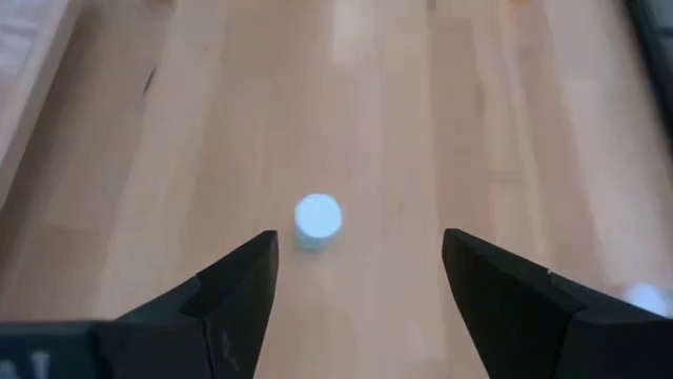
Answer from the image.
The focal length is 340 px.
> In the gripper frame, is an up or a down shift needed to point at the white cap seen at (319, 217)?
For pointing at the white cap seen at (319, 217), the required vertical shift in the gripper's frame is down.
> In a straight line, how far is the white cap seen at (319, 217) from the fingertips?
The white cap seen at (319, 217) is 3.5 in away.
